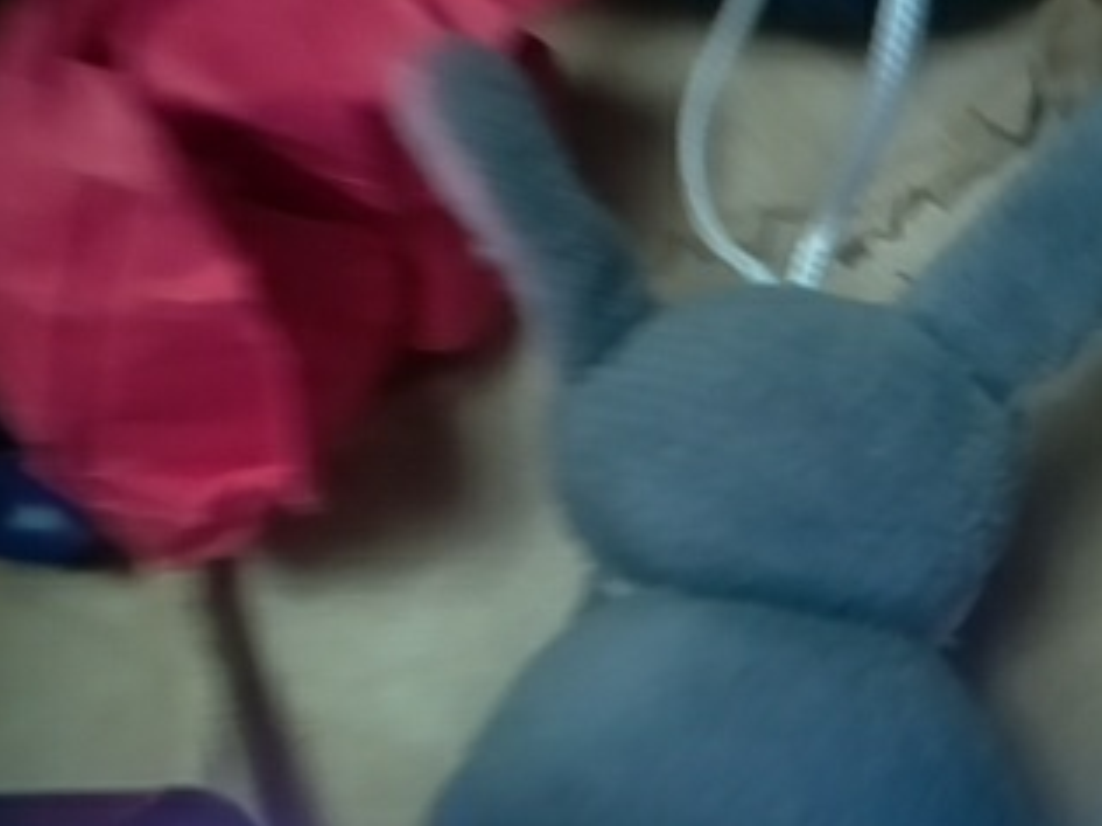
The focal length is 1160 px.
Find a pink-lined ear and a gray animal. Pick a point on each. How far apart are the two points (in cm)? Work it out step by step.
Pink-lined ear: pixel (481, 138), depth ≈ 8.7 cm
Gray animal: pixel (743, 785), depth ≈ 8.2 cm
Gap across the image ≈ 5.1 cm
Depth gap = 8.7 - 8.2 = 0.5 cm
Total distance = sqrt(gap across the image^2 + depth gap^2) = sqrt(5.1^2 + 0.5^2) = 5.1 cm
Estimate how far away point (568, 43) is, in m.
0.123
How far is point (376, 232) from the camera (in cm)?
9.9
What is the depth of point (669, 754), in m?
0.083
